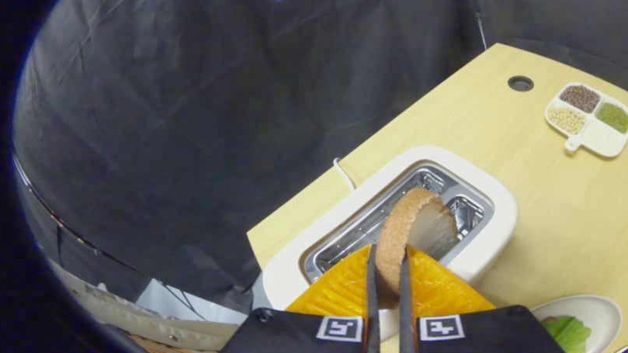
viewer distance to the spot at pixel [548, 46] = 336 mm.
wooden table (x, y) = [572, 203]
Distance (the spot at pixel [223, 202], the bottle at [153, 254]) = Bottle not found.
deeper of the spot at pixel [328, 64] and the spot at pixel [216, 198] = The spot at pixel [216, 198].
distance from camera to the toaster at [493, 237] = 122 mm.
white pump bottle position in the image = Not in frame.
